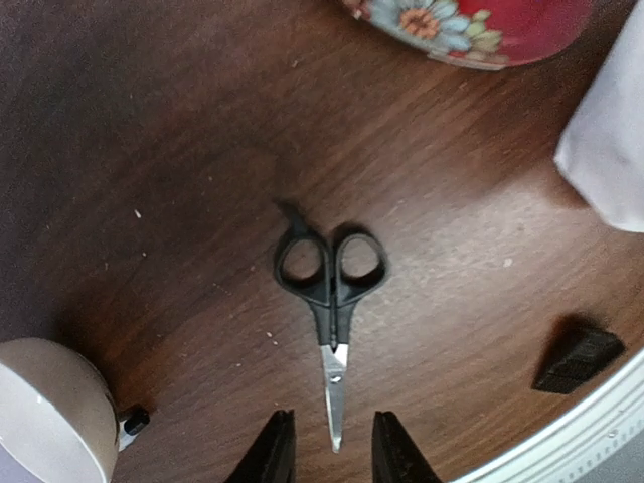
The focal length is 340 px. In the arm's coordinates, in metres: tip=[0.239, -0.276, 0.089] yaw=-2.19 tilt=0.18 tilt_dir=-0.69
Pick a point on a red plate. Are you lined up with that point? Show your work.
Red plate: at (477, 34)
Spot straight below the gripper: (333, 320)
Gap right in the picture: about 0.066 m
Gap up in the picture: about 0.139 m
Picture right, in the arm's axes = (cos(yaw), sin(yaw)) = (cos(-2.19), sin(-2.19)) = (-0.580, -0.814)
Picture up, in the arm's axes = (-sin(yaw), cos(yaw)) = (0.814, -0.580)
Move = gap right * picture right + gap up * picture up = 0.066 * (-0.580, -0.814) + 0.139 * (0.814, -0.580) = (0.075, -0.134) m
Goal = tip + move = (0.239, -0.276) + (0.075, -0.134) = (0.314, -0.410) m
Length of the move = sqrt(0.075^2 + (-0.134)^2) = 0.154 m
Lined up (within 0.02 m)? 0.154 >= 0.02, so no
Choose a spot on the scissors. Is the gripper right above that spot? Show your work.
Scissors: at (332, 292)
Spot straight below the gripper: (333, 320)
Gap right in the picture: about 0.000 m
Gap up in the picture: about 0.014 m
Picture right, in the arm's axes = (cos(yaw), sin(yaw)) = (cos(-2.19), sin(-2.19)) = (-0.580, -0.814)
Picture up, in the arm's axes = (-sin(yaw), cos(yaw)) = (0.814, -0.580)
Move = gap right * picture right + gap up * picture up = 0.000 * (-0.580, -0.814) + 0.014 * (0.814, -0.580) = (0.011, -0.008) m
Goal = tip + move = (0.239, -0.276) + (0.011, -0.008) = (0.250, -0.284) m
Length of the move = sqrt(0.011^2 + (-0.008)^2) = 0.014 m
Lined up (within 0.02 m)? 0.014 < 0.02, so yes
